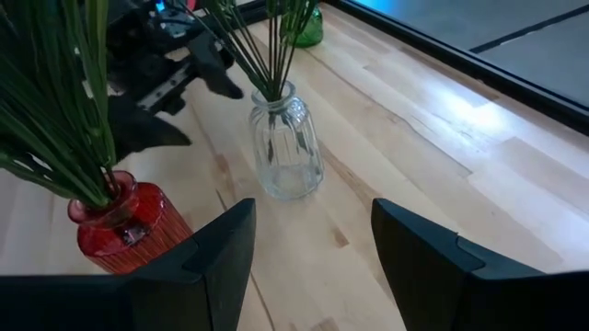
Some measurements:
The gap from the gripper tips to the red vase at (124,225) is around eleven centimetres.
